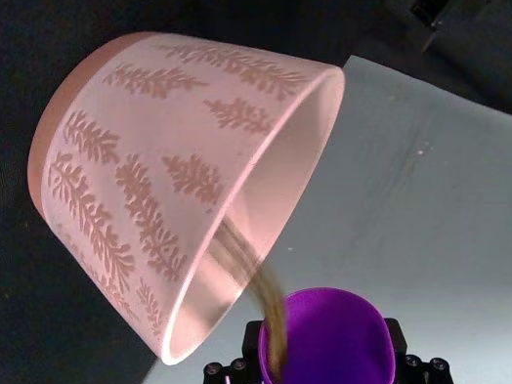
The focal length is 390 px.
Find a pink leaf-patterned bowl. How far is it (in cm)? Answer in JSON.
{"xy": [130, 182], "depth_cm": 10.7}
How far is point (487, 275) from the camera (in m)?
0.750
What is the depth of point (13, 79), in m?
0.110
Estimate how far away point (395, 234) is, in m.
0.771
